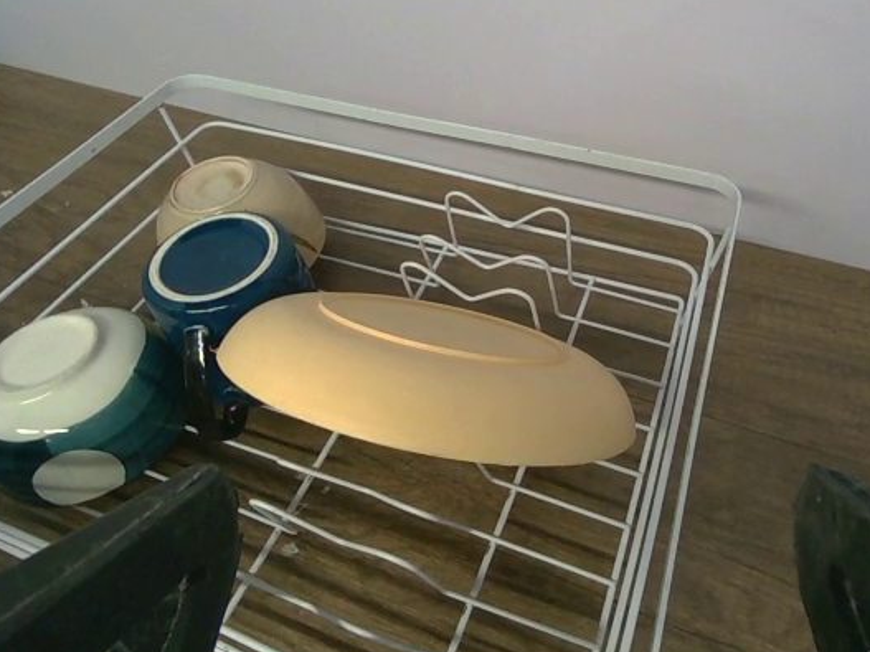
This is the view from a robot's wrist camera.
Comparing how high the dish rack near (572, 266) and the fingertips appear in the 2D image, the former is higher.
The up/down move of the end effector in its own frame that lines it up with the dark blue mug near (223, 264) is 0.07 m down.
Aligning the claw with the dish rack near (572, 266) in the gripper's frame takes 0.04 m right and 0.13 m down.
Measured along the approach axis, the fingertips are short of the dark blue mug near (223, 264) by 0.24 m.
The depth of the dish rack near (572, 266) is 0.48 m.
